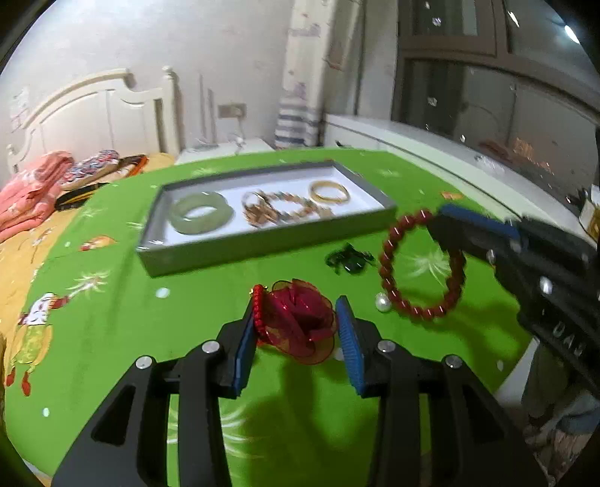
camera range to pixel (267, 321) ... 10 centimeters
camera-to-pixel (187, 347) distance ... 15 centimeters
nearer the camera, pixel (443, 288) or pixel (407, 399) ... Pixel (407, 399)
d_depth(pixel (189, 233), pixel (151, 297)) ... 7 centimeters
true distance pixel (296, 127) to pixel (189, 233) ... 103 centimeters
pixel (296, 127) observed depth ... 108 centimeters
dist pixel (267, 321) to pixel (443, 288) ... 19 centimeters
